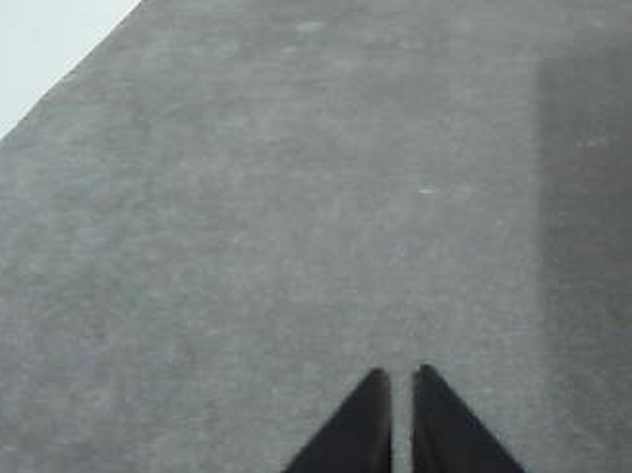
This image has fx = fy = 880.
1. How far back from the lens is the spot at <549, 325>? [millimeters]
296mm.
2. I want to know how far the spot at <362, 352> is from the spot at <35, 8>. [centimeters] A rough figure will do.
62cm.
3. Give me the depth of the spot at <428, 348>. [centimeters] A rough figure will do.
30cm.
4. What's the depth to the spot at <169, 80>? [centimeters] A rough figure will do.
50cm.
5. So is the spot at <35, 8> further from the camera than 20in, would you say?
Yes.
